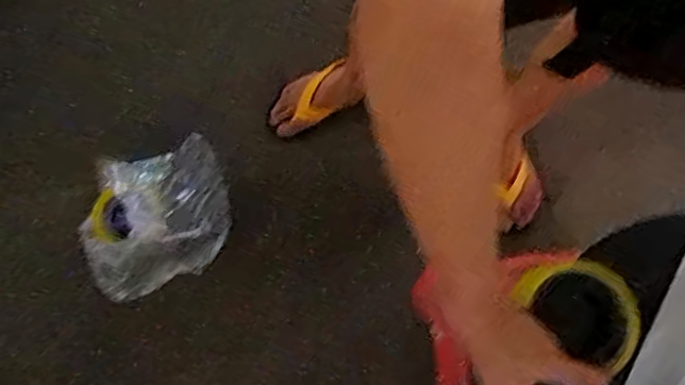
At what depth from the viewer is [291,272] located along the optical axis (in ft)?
3.77

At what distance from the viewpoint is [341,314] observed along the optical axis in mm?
1197

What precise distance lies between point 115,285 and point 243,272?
0.22 m

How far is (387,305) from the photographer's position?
1.23 meters

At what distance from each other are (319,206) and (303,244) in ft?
0.26

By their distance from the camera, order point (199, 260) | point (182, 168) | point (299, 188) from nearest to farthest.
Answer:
1. point (182, 168)
2. point (199, 260)
3. point (299, 188)

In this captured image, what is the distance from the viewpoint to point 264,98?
1138 mm

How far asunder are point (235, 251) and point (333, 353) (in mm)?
279

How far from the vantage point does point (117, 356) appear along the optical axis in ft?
3.28

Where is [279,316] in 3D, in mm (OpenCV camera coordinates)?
(-118, 231, 1142)

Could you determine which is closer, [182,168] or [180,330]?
[182,168]

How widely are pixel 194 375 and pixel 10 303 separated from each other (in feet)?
1.05

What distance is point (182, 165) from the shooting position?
3.094ft

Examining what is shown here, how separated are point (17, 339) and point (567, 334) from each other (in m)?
0.83

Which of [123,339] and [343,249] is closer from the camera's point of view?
[123,339]

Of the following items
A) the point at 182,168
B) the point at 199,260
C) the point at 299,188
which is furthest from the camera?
the point at 299,188

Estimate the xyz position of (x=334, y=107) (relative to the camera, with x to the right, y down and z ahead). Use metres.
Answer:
(-0.015, -0.159, 1.153)

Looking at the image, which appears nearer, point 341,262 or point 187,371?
point 187,371

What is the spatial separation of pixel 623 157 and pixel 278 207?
24.91 inches

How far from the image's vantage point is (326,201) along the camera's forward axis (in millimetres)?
1191

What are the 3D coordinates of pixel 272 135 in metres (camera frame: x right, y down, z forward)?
(-0.130, -0.106, 1.141)

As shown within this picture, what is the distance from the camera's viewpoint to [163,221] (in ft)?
3.16

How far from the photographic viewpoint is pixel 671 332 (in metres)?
0.55
